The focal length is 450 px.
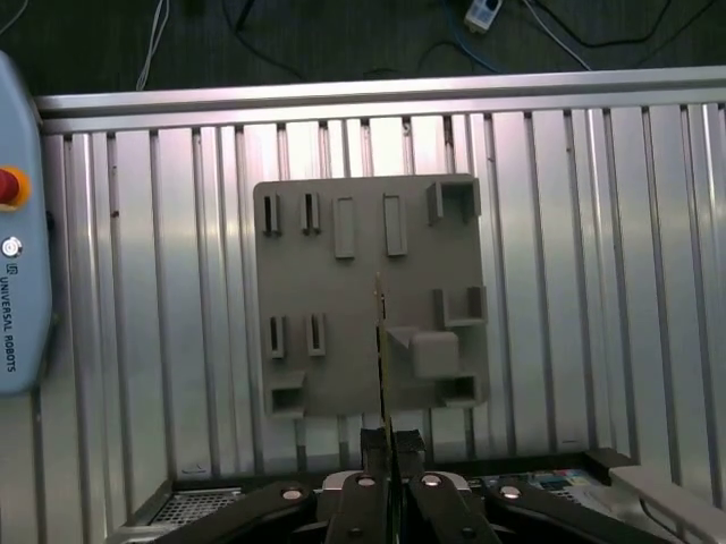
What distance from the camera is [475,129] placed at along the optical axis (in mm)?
432

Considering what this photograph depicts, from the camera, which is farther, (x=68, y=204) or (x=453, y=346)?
(x=68, y=204)

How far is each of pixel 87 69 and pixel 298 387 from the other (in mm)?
1337

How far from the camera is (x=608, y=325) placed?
16.97 inches

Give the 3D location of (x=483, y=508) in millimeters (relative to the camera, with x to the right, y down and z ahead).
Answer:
(29, 55, 107)

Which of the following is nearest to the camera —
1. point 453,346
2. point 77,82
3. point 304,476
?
point 453,346

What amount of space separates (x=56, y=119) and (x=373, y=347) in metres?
0.364

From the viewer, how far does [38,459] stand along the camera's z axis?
40.6cm

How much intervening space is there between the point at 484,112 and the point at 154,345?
0.383 metres

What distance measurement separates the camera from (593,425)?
1.397 feet

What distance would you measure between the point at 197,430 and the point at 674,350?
46.1cm

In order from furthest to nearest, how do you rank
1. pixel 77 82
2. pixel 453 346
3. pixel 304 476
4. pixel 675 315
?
pixel 77 82 → pixel 675 315 → pixel 304 476 → pixel 453 346

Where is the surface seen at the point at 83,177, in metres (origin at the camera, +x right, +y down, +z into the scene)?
(-0.259, -0.095, 0.416)

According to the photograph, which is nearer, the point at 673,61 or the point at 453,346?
the point at 453,346

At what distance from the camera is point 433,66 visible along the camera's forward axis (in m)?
1.294

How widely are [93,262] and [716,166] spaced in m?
0.612

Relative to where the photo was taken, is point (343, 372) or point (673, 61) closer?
point (343, 372)

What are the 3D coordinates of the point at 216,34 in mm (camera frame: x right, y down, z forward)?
(-415, -699, 1274)

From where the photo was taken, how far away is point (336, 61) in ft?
4.208

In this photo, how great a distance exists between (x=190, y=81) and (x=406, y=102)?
3.491ft

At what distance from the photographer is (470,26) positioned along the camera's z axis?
129.4 centimetres

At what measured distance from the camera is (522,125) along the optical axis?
43.4cm

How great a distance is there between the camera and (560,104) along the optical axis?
43.6 cm
